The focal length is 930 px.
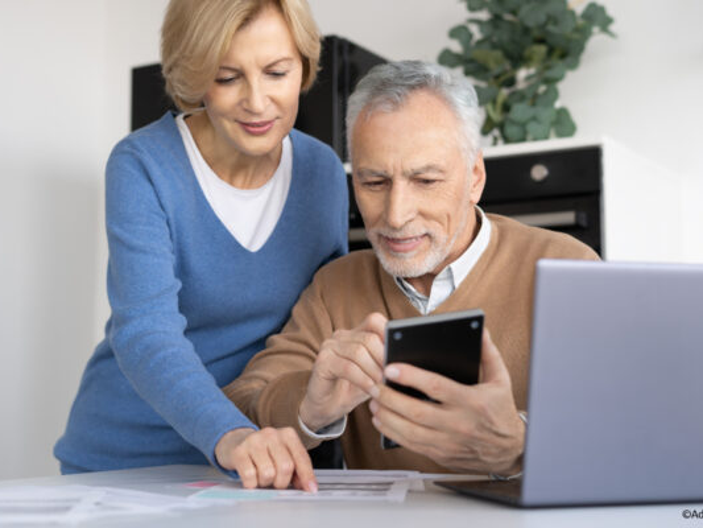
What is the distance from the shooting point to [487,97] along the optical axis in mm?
2672

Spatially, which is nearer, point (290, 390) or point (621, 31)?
point (290, 390)

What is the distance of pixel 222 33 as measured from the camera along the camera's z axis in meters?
1.32

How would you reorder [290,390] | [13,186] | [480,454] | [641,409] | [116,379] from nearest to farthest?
1. [641,409]
2. [480,454]
3. [290,390]
4. [116,379]
5. [13,186]

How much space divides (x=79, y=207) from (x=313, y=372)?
2574 millimetres

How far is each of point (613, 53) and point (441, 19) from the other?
0.59 m

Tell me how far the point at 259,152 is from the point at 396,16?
1895 millimetres

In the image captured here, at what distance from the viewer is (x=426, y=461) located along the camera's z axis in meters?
1.36

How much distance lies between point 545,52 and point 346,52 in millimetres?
575

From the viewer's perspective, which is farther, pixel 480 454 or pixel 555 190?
pixel 555 190

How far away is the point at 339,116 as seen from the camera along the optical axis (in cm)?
269

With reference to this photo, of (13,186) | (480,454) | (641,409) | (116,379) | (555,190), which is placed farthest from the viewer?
(13,186)

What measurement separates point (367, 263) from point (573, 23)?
1.38m

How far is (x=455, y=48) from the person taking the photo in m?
3.02

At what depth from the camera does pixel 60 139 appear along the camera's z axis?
347 cm

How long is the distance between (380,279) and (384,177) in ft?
0.64

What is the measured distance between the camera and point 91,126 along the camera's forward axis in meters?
3.65

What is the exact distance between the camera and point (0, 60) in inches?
125

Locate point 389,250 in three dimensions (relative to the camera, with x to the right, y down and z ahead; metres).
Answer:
(0.06, -0.02, 1.43)

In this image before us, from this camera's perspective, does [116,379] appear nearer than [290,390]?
No

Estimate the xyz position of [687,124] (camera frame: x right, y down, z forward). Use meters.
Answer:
(0.98, -0.41, 2.69)

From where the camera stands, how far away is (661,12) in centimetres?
273

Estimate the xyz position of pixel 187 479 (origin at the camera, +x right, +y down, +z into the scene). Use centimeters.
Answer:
(-20, 27, 116)
